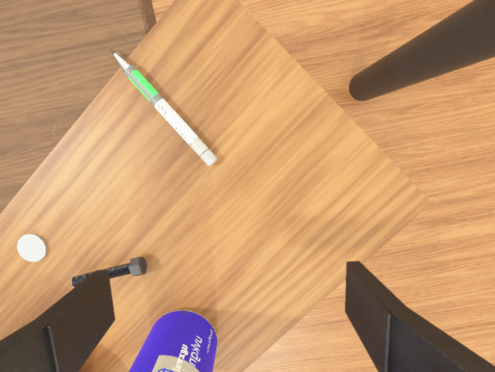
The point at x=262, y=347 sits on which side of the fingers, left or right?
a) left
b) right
b

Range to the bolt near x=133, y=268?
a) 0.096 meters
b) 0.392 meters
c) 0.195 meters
c

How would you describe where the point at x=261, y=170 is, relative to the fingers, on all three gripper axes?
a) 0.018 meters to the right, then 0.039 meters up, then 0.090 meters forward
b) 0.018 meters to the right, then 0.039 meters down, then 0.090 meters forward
a

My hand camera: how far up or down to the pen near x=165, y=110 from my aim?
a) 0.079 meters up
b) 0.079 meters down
a

